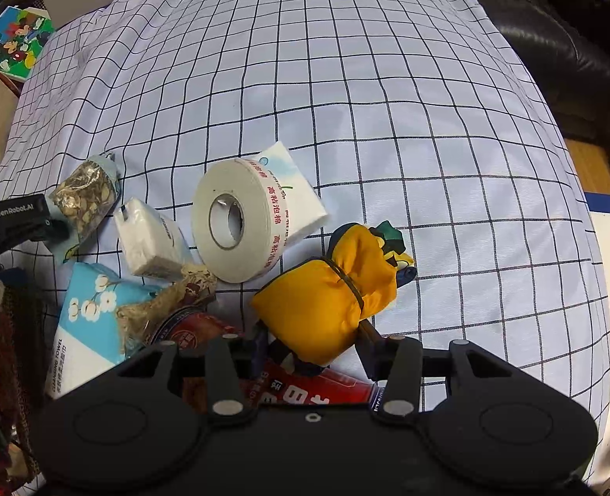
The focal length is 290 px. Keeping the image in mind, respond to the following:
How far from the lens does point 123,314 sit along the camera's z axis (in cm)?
16.9

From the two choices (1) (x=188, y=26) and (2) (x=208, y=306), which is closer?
(2) (x=208, y=306)

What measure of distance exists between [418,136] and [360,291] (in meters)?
0.171

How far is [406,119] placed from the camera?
0.235 m

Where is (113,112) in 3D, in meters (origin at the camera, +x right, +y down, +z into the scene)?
(-0.247, -0.176, 0.286)

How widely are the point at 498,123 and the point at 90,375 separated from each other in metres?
0.436

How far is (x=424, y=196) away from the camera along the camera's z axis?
0.216 metres

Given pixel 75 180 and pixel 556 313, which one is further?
pixel 75 180

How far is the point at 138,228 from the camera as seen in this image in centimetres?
18.0

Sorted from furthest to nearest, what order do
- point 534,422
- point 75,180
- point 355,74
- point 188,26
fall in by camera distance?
point 188,26
point 355,74
point 75,180
point 534,422

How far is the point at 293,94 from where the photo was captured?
0.842 feet

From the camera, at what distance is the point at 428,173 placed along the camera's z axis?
220mm

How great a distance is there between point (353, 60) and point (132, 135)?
25.7 centimetres

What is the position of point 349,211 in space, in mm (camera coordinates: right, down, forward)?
(34, -28, 223)

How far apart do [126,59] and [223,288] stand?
1.261 ft

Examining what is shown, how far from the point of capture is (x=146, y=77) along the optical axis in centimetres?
29.4

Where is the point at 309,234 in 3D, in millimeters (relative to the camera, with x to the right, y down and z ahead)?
(3, -10, 221)

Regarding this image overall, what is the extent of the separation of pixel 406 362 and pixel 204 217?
19.1 cm

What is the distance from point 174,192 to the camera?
0.254 m

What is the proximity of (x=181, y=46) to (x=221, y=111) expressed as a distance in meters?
0.169

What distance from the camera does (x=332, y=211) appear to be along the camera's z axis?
224 millimetres

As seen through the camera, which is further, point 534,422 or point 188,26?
point 188,26

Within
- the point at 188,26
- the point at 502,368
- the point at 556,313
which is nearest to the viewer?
the point at 502,368
